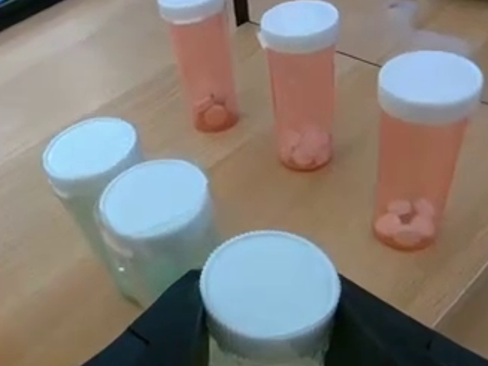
> Ignore everything else; how wide is the cap at x=302, y=21? Tell me briefly.
26 mm, roughly.
> Estimate the true distance between the cap at x=302, y=21 and the small bottle at x=429, y=79. Tell me briefly.
My estimate is 53 mm.
> Can you see whether the cap at x=302, y=21 or the small bottle at x=429, y=79 is farther from the camera? Tell me briefly.
The cap is farther.
